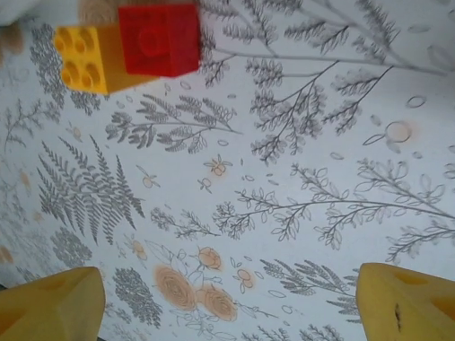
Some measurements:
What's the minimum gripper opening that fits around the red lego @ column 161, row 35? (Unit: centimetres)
Roughly 3.7 centimeters
